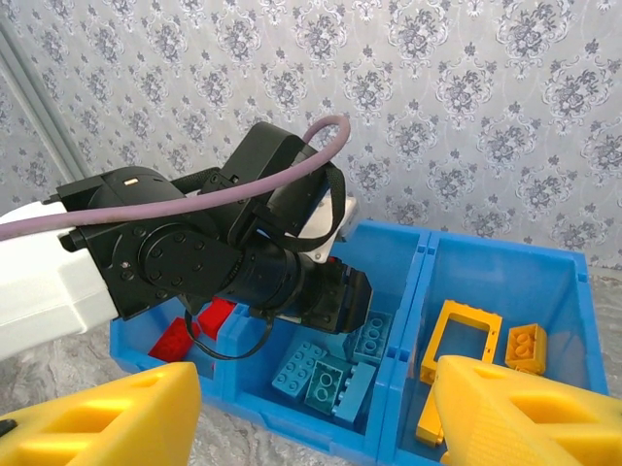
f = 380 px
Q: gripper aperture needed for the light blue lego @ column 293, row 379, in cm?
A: 3.0 cm.
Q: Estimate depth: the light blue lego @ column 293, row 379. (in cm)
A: 40.8 cm.
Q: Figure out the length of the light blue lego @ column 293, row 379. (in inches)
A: 2.5 in.
